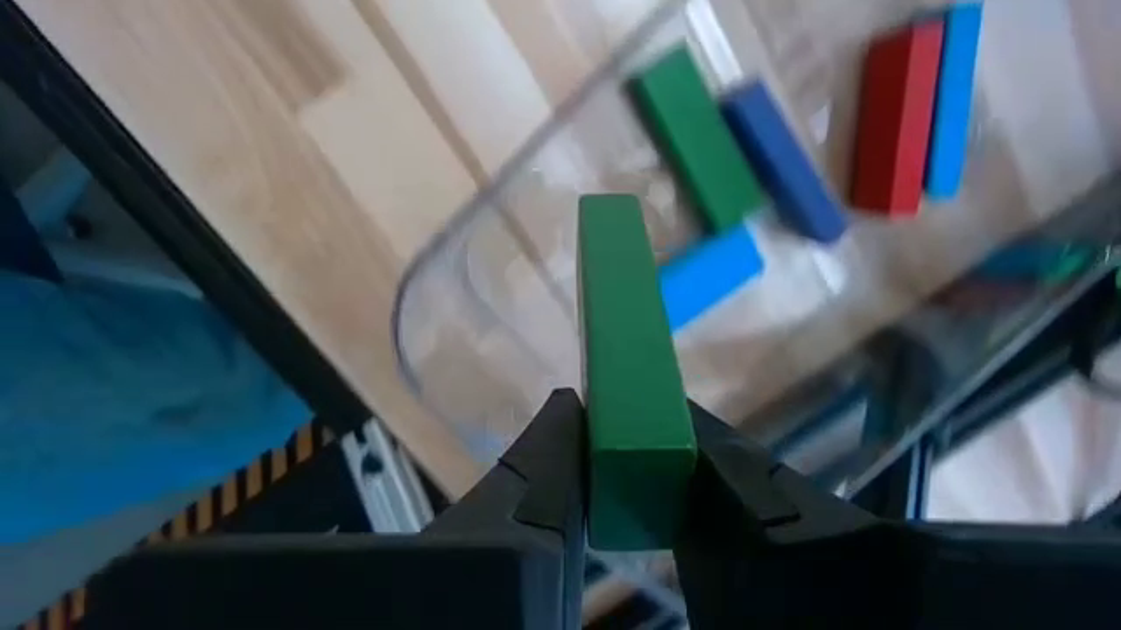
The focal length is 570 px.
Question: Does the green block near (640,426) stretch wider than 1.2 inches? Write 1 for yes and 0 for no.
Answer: 0

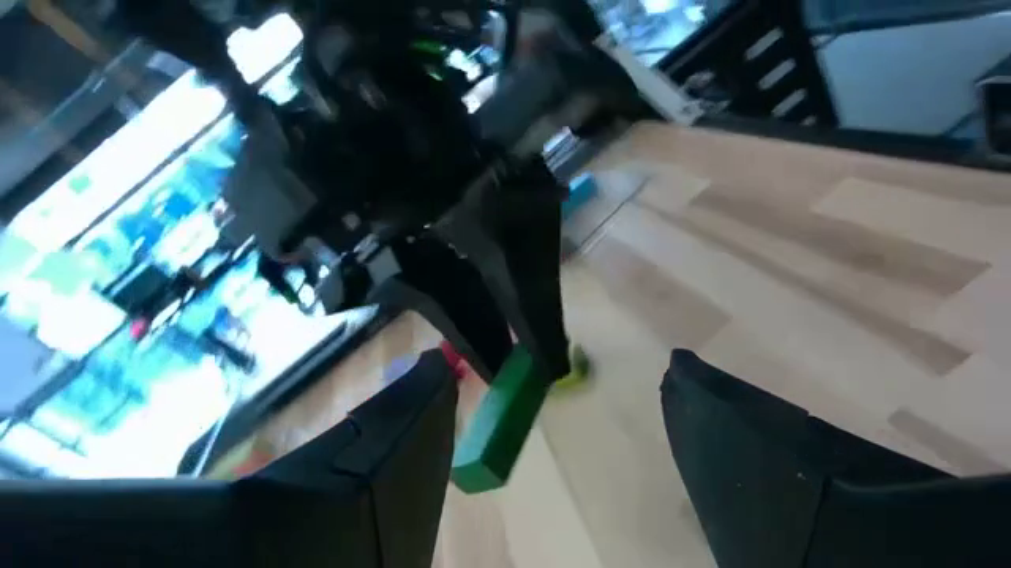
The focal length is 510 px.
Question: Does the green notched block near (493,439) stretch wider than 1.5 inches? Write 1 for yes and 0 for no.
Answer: 0

